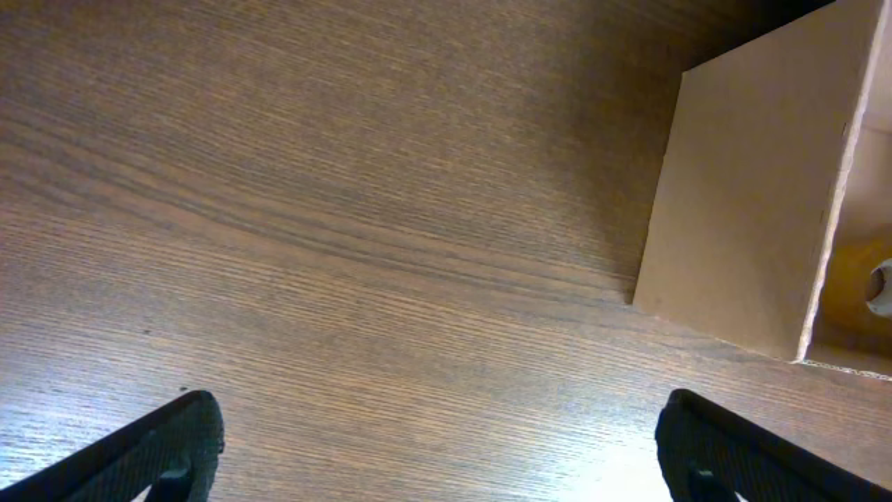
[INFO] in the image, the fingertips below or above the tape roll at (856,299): below
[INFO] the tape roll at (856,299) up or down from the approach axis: down
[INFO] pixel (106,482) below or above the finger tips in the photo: below
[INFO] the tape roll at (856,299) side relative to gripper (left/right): right
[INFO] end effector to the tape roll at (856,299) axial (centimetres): 16
